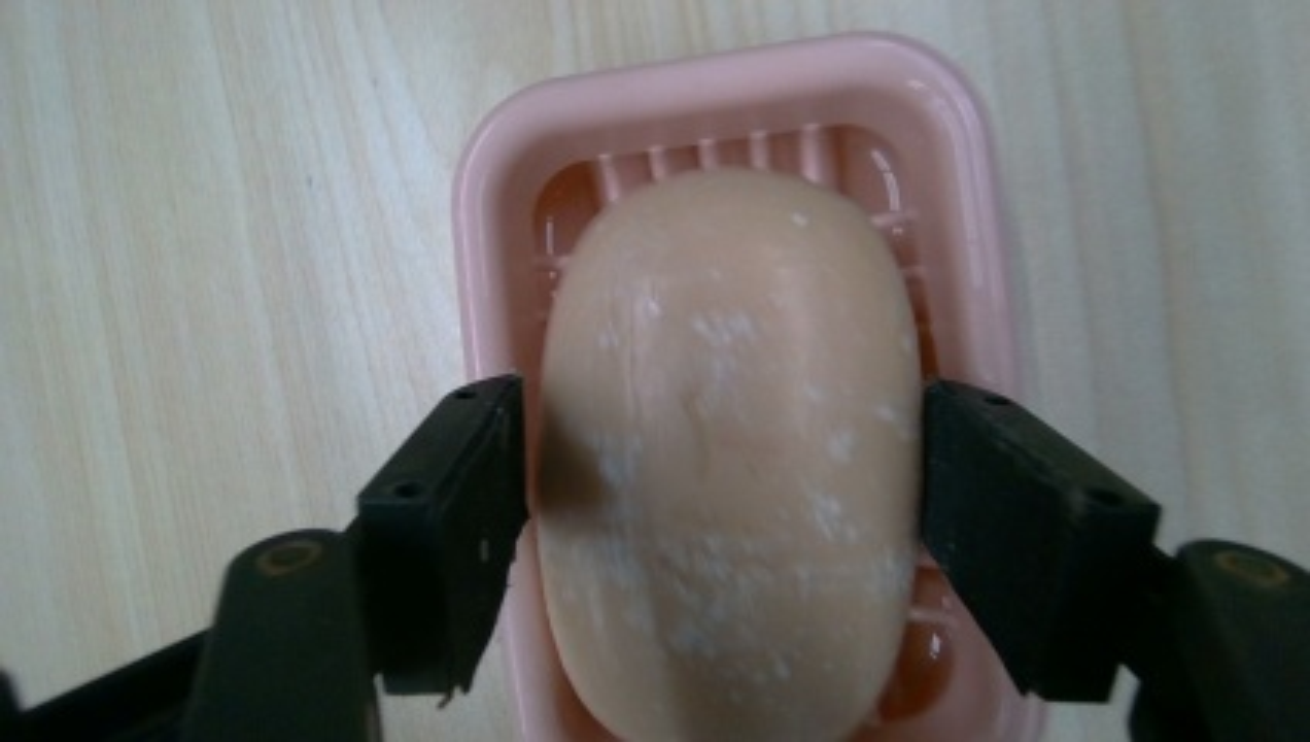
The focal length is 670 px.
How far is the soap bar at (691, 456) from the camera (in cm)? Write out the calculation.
True size ≈ 4.6 cm
Endpoints: (539, 456), (919, 456)
Size in the image = 919 - 539 = 380 px
Depth = focal length · true size / size in the image = 670 · 4.6 / 380 = 8.1 cm
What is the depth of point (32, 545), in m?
0.155
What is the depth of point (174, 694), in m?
0.061
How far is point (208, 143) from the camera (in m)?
0.147
